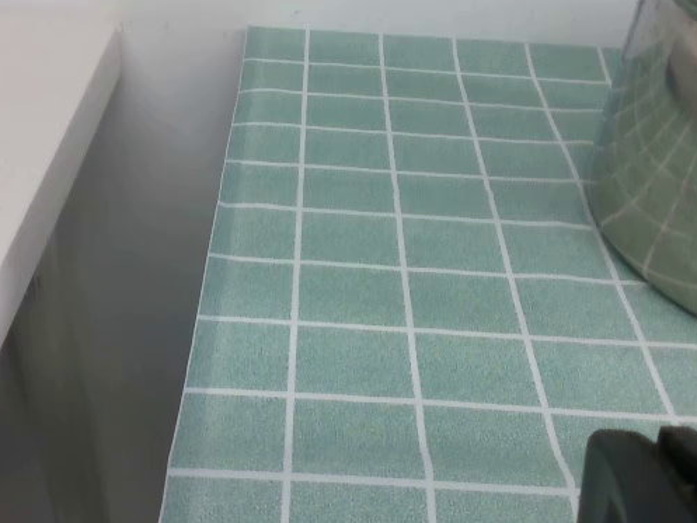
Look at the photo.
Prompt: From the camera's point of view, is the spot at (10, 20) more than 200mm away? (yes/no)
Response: yes

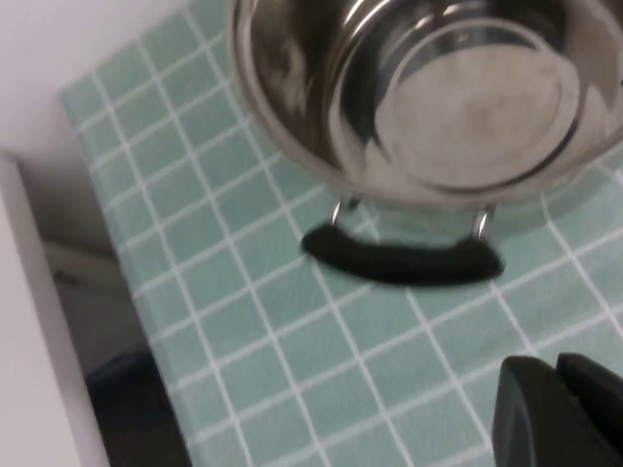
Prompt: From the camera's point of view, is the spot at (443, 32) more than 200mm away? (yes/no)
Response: yes

